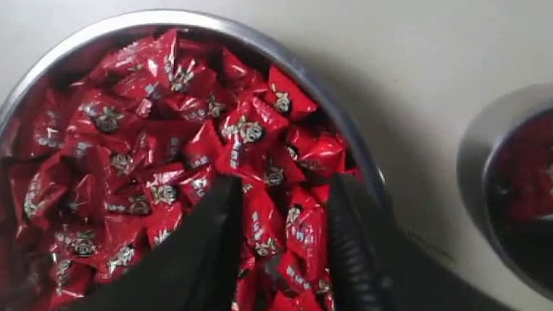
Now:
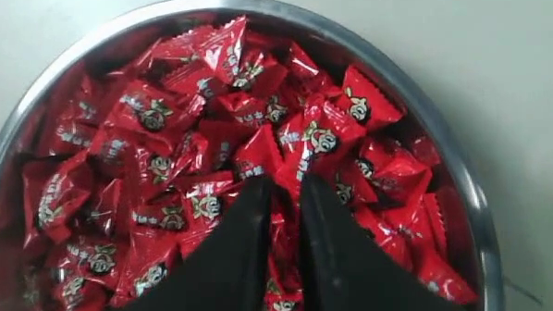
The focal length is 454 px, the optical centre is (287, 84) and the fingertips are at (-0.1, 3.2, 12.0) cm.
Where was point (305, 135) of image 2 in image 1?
[236, 128]
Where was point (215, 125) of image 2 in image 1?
[163, 124]
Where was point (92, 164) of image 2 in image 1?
[66, 163]
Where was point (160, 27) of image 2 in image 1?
[108, 41]
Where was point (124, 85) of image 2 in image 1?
[82, 95]
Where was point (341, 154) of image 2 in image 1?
[269, 142]
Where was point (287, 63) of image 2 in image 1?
[221, 65]
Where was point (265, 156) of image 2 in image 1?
[210, 148]
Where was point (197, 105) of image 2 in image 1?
[145, 108]
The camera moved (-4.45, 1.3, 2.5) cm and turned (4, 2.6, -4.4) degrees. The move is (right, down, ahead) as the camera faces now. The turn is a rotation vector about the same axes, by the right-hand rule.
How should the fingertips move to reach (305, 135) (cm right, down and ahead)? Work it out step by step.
In image 1: (236, 128)
Lens distortion: small
Corrected for the turn = (236, 128) rotated by (-4, -2.6, 4.4) degrees = (210, 156)
Parallax in x = 210 - 305 = -95 px
Pixels from centre = 210 - 287 = -77 px
Depth = (focal length * move right - pixels from centre * move ahead) / parallax = (454 * (-4.45) - (-77) * 2.5) / (-95) = (-2020.3 - (-192.5)) / (-95) = -1827.8 / (-95) = 19.2 cm
Right of the camera = (x - centre x) * depth / focal length = (305 - 287) * 19.2 / 454 = 0.8 cm
Down from the camera = (y - centre y) * depth / focal length = (135 - 84) * 19.2 / 454 = 2.2 cm
Offset = (right, down, depth) - fingertips = (0.8, 2.2, 19.2) - (-0.1, 3.2, 12.0) = (0.9, -1.0, 7.2) cm
If I closed now, would that point be between the fingertips? no
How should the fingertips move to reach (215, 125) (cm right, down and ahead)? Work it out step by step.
In image 1: (163, 124)
Lens distortion: small
Corrected for the turn = (163, 124) rotated by (-4, -2.6, 4.4) degrees = (135, 146)
Parallax in x = 135 - 215 = -80 px
Pixels from centre = 135 - 287 = -152 px
Depth = (focal length * move right - pixels from centre * move ahead) / parallax = (454 * (-4.45) - (-152) * 2.5) / (-80) = (-2020.3 - (-380)) / (-80) = -1640.3 / (-80) = 20.5 cm
Right of the camera = (x - centre x) * depth / focal length = (215 - 287) * 20.5 / 454 = -3.3 cm
Down from the camera = (y - centre y) * depth / focal length = (125 - 84) * 20.5 / 454 = 1.9 cm
Offset = (right, down, depth) - fingertips = (-3.3, 1.9, 20.5) - (-0.1, 3.2, 12.0) = (-3.2, -1.3, 8.5) cm
If I closed now, would that point be between the fingertips? no
